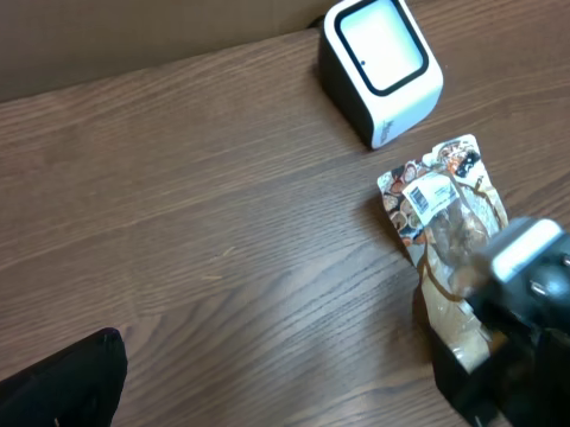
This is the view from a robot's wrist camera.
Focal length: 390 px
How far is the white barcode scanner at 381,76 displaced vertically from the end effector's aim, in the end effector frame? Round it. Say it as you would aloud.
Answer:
Up three centimetres
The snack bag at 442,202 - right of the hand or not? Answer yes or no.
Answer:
Yes
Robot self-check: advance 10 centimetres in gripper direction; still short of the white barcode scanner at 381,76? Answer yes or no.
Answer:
Yes
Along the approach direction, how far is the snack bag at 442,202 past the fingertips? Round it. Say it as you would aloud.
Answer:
Twenty-six centimetres
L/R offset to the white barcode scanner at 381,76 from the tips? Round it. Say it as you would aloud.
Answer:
Right five centimetres
